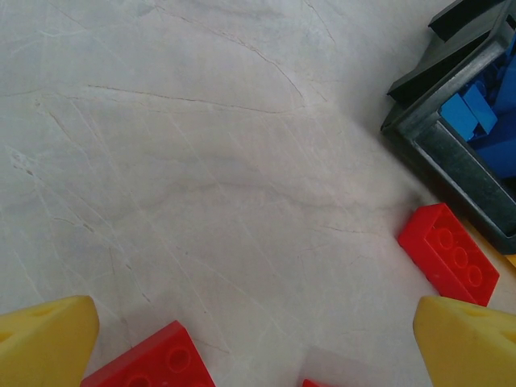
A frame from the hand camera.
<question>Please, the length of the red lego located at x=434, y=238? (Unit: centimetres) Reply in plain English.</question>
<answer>I make the red lego located at x=434, y=238 about 6.8 centimeters.</answer>
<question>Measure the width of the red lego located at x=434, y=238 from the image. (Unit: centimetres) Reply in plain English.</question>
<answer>About 3.7 centimeters, judging by the image.</answer>
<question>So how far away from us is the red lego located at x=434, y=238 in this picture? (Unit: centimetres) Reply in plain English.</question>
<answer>I'd say 18.4 centimeters.</answer>
